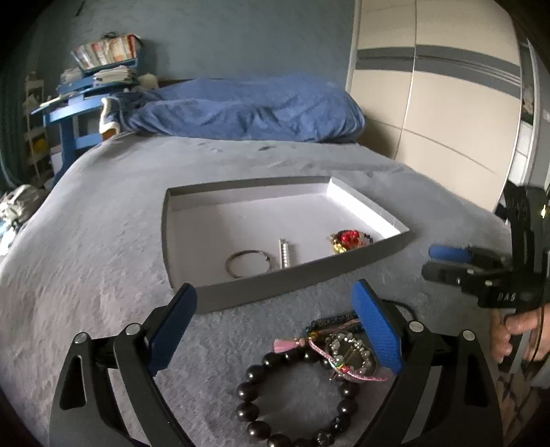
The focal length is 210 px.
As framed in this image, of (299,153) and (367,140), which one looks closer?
(299,153)

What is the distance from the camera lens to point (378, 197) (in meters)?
0.43

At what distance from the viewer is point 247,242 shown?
0.25 m

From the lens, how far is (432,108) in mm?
966

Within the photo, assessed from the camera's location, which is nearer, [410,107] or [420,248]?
[420,248]

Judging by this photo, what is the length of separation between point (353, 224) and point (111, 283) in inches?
13.04

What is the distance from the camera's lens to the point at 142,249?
8.39 inches

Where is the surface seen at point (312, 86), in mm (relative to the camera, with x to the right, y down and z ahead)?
(217, -818, 1028)

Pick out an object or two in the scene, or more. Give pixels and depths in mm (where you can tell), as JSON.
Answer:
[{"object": "blue duvet", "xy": [247, 110], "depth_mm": 908}, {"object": "wardrobe", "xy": [447, 103]}, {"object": "black bead bracelet", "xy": [275, 406]}, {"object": "metal ring", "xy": [248, 263]}, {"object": "pink tassel", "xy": [285, 345], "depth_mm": 131}, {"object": "silver bar", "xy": [285, 254], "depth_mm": 229}]

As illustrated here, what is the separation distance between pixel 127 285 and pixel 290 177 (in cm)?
28.7

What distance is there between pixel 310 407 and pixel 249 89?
1.29 meters

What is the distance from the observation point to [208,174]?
434 mm

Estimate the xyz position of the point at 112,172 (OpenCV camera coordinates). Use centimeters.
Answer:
(-41.0, -13.8, 40.2)

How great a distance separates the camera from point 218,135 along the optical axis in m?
0.89

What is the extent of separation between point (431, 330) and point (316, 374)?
0.13 m

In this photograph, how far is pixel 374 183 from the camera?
1.701 ft

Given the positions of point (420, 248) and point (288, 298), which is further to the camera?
point (420, 248)

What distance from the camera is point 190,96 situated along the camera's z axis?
37.90 inches
